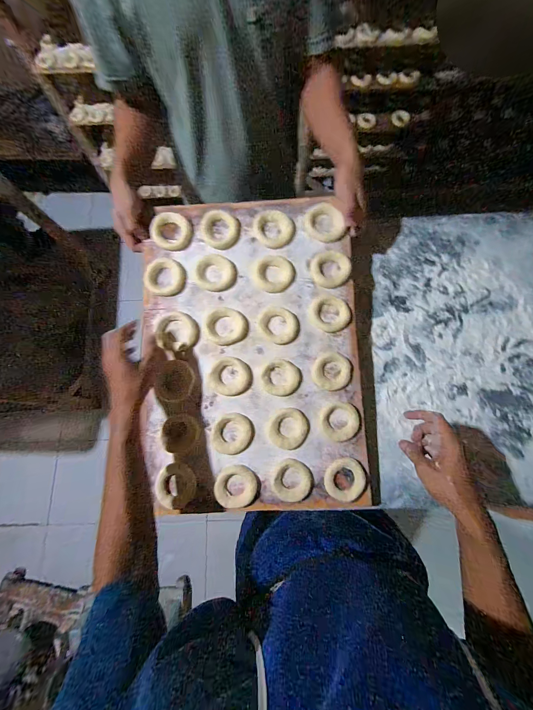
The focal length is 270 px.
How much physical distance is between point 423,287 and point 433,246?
108 mm

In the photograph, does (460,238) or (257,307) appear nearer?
(257,307)

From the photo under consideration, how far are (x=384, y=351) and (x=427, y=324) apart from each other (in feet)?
0.376

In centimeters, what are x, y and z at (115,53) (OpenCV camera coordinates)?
(-27.9, -55.7, 49.7)

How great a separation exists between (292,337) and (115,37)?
61.7cm

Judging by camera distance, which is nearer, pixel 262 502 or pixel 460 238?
pixel 262 502

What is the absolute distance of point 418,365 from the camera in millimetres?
568

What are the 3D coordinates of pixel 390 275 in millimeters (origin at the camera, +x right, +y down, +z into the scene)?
(283, -181, 614)

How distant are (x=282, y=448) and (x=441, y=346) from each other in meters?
0.402

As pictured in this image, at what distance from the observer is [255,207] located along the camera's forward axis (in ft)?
1.837

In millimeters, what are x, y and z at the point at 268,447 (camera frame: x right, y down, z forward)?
(4, 172, 500)

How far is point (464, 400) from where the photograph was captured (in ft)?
1.803

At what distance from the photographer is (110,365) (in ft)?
1.373

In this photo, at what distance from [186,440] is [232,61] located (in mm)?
704

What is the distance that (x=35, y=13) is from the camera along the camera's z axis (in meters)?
0.946

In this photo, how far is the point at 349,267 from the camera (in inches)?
21.20

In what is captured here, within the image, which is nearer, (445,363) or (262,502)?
(262,502)

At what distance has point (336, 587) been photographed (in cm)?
50.3

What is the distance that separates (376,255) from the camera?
618 millimetres

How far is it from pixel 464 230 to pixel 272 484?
716mm

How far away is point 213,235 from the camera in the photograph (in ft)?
1.813
